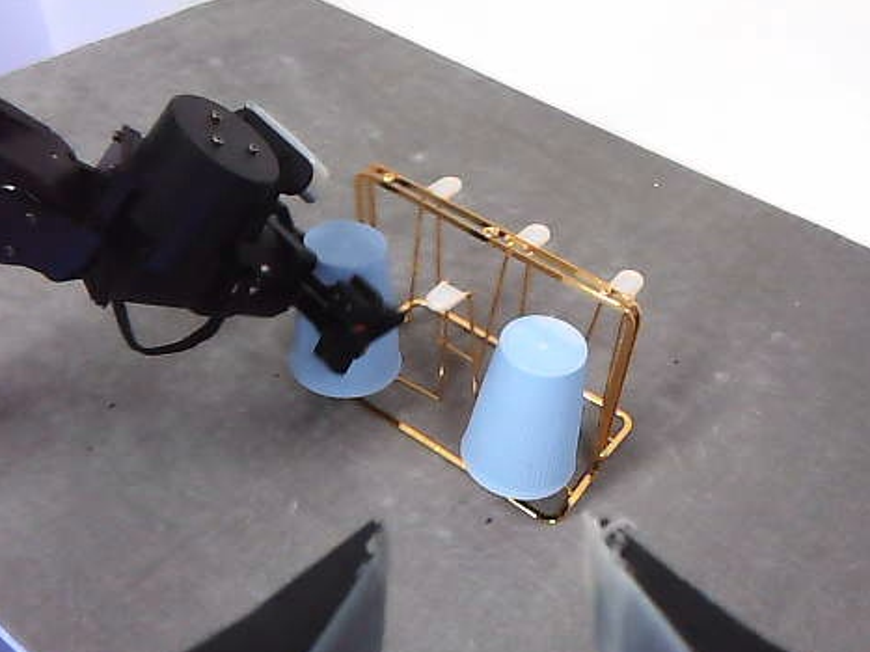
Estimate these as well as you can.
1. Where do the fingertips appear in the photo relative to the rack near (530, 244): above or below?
Below.
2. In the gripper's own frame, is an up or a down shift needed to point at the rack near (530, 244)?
Down.
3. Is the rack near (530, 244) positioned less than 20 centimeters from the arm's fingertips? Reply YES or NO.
NO.
